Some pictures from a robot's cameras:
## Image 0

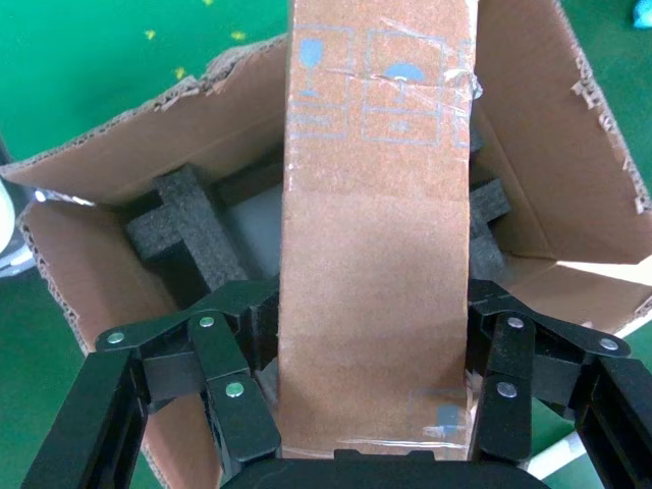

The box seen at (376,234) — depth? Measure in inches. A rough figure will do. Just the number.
5

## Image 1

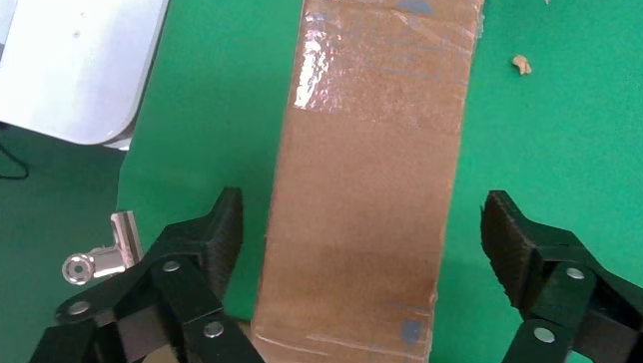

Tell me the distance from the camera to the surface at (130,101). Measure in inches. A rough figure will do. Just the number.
30

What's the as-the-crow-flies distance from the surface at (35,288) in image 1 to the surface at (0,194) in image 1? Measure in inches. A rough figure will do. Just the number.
9

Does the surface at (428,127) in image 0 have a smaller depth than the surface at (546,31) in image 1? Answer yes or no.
yes

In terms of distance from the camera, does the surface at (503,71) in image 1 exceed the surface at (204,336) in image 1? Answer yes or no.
yes

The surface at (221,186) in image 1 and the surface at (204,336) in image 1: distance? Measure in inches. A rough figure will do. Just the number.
12

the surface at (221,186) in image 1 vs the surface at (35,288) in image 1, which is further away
surface at (35,288) in image 1

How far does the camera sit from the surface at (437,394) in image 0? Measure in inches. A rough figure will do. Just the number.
5

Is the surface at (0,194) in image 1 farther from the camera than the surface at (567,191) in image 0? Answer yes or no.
yes

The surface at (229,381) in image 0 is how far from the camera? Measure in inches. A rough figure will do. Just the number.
4

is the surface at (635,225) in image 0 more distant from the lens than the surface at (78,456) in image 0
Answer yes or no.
yes

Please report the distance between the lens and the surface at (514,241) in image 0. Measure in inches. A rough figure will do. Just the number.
21

